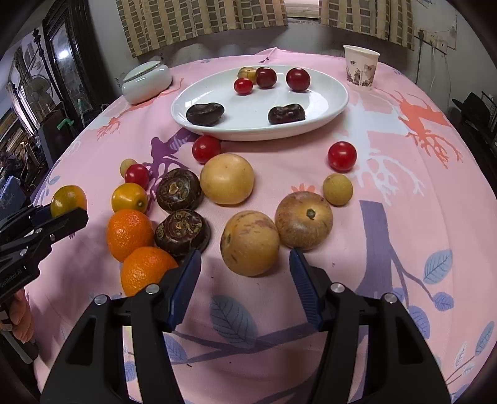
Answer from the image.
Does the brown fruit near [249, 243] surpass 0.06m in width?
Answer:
no
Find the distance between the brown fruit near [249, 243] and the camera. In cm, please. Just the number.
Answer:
10.5
